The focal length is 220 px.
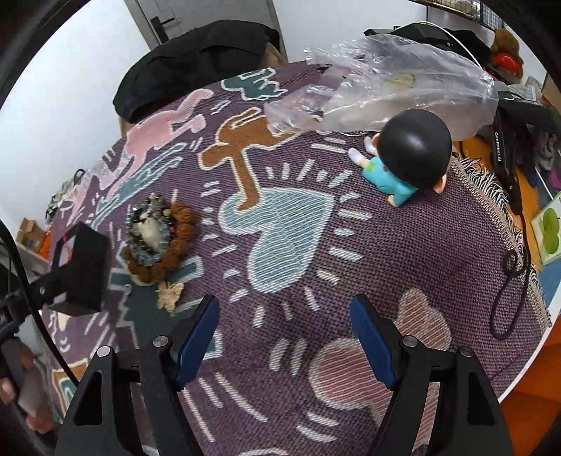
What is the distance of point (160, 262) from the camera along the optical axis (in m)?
0.189

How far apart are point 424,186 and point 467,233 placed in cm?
8.0

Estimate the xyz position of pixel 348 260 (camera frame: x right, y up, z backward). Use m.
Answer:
(0.052, -0.016, -0.169)

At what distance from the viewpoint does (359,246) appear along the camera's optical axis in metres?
0.172

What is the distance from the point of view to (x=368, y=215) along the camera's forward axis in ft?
0.597

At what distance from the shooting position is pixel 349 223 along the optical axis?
18.4 centimetres

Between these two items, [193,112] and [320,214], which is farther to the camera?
[193,112]

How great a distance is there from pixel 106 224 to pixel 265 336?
1.034 ft

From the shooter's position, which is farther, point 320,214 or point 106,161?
point 106,161

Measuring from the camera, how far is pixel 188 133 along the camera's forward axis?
309mm

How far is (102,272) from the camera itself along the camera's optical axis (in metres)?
0.224

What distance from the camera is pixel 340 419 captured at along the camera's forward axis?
4.63 inches

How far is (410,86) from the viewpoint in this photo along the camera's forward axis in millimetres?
162

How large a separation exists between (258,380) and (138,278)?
16.0cm

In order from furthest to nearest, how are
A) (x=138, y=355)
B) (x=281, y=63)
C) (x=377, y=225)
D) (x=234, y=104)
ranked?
(x=281, y=63) → (x=234, y=104) → (x=377, y=225) → (x=138, y=355)

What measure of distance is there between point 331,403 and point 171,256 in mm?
191

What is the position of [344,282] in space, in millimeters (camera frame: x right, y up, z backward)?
(48, -32, -163)
